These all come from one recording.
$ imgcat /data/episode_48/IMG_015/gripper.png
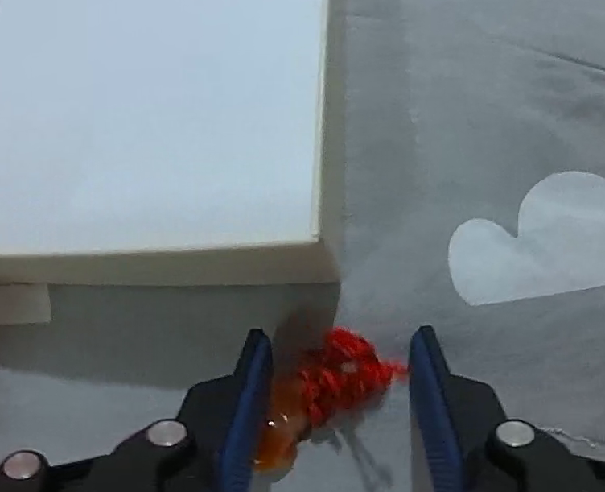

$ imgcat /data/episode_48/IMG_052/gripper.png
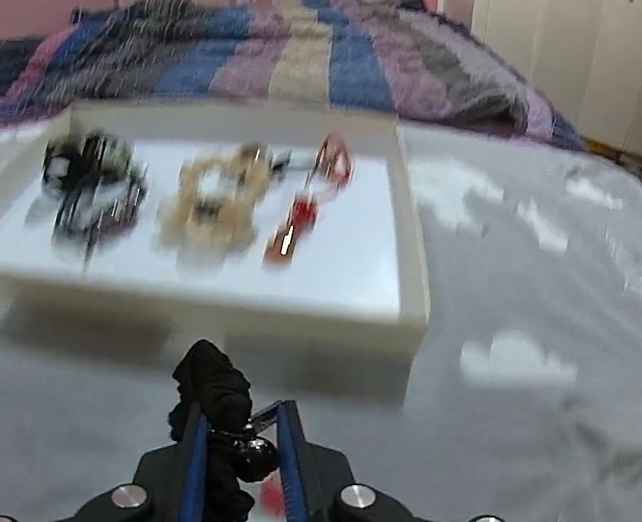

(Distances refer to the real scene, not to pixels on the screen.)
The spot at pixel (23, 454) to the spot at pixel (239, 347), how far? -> About 0.129 metres.
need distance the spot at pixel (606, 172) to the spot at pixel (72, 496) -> About 0.591 metres.
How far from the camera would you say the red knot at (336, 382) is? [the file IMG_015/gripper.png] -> About 0.124 metres.
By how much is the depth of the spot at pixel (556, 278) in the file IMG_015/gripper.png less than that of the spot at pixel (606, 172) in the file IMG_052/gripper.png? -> 0.322 metres.
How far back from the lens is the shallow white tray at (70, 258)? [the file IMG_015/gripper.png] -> About 0.124 metres.
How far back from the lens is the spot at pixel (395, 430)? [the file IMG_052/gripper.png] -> About 0.201 metres.
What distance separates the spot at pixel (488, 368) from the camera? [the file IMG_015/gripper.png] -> About 0.121 metres.
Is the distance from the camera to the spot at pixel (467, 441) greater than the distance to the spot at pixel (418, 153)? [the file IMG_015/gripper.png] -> No.
